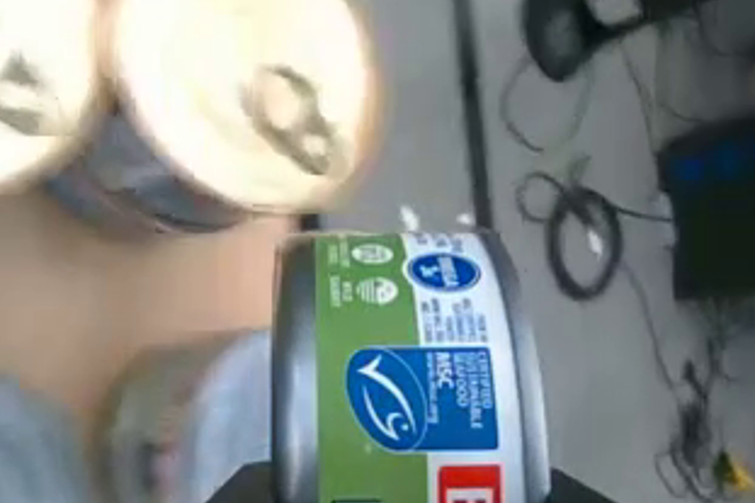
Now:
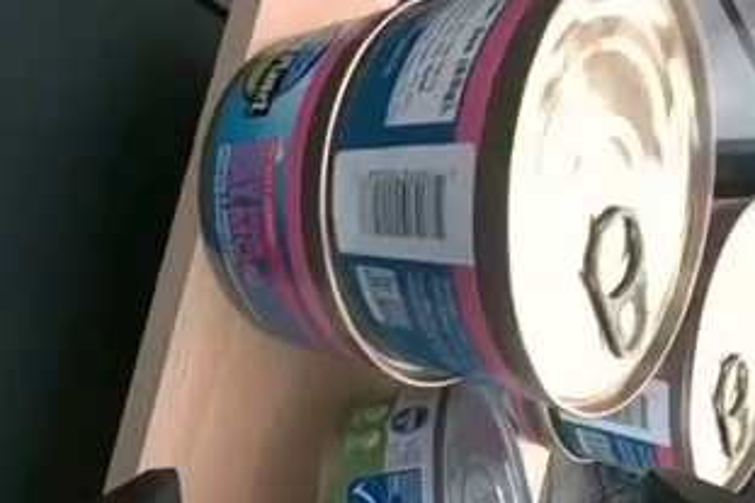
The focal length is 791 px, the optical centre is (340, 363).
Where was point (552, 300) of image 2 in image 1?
out of view
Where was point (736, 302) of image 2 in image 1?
[229, 3]
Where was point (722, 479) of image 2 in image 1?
[317, 190]
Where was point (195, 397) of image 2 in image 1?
out of view
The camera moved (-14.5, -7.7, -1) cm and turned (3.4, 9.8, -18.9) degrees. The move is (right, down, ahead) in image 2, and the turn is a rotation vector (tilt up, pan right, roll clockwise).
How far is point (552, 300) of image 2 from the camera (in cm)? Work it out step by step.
Match in image 1: out of view, so can't triangulate
Estimated depth ≈ 14.6 cm
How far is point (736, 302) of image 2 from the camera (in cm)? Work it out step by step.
Match in image 1: (229, 3)
Lens distortion: small
Without the rotation = (229, 3) rotated by (-3.4, -9.8, 18.9) degrees = (211, 11)
Parallax in x = 211 - 736 = -525 px
Pixels from centre = 211 - 340 = -129 px
Depth = (focal length * move right - pixels from centre * move ahead) / parallax = (791 * (-14.5) - (-129) * (-1)) / (-525) = (-11469.5 - 129) / (-525) = -11598.5 / (-525) = 22.1 cm
